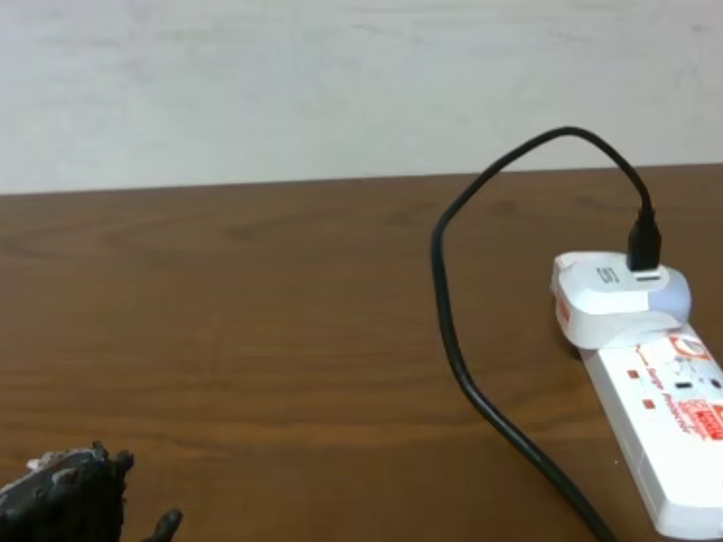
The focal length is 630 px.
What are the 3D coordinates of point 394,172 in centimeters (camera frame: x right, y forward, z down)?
(3.4, 62.1, -9.7)

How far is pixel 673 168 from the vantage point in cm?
59.7

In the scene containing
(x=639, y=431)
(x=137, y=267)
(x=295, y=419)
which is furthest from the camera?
(x=137, y=267)

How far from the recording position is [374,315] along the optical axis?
1.392 feet

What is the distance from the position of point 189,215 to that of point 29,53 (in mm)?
193

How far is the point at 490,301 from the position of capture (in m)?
0.426

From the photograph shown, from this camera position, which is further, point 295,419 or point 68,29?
point 68,29

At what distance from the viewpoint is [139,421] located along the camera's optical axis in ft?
1.167

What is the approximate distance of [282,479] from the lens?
0.311 meters

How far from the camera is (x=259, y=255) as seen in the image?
1.657 ft

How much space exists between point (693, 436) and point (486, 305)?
0.557ft

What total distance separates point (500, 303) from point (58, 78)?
440 mm

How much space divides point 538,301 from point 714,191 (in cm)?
25.6

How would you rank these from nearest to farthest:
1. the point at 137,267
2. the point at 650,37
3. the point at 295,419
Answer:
the point at 295,419 → the point at 137,267 → the point at 650,37

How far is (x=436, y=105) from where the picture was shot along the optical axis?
22.99 inches

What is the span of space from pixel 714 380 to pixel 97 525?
1.013ft

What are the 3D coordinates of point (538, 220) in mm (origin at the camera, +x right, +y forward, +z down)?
(152, 523, -43)

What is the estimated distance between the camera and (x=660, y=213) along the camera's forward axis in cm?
51.8

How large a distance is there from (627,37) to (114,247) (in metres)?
0.482

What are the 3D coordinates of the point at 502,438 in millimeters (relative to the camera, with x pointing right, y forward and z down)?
(73, 319, 87)

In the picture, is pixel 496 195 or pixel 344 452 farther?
pixel 496 195

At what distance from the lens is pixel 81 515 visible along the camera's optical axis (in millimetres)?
87

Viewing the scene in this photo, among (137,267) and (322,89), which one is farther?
(322,89)
